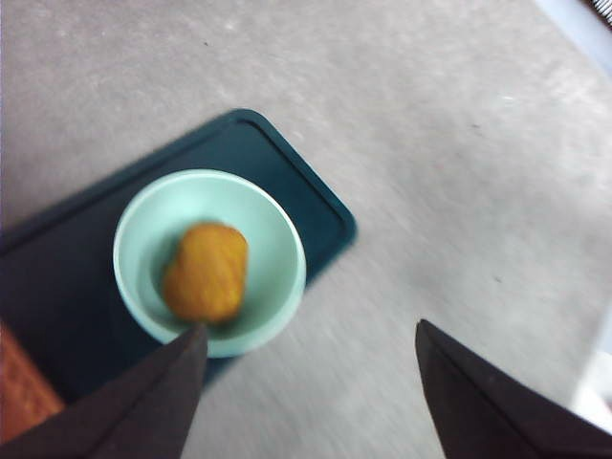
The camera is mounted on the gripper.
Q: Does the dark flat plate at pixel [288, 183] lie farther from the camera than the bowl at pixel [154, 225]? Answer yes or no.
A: yes
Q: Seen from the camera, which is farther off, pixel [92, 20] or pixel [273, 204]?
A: pixel [92, 20]
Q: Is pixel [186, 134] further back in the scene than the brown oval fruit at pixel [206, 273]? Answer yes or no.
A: yes
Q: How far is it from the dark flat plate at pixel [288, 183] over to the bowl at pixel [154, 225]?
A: 132mm
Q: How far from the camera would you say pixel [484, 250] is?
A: 460mm
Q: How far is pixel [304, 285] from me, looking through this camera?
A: 361mm
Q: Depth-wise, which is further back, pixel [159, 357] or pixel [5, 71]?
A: pixel [5, 71]
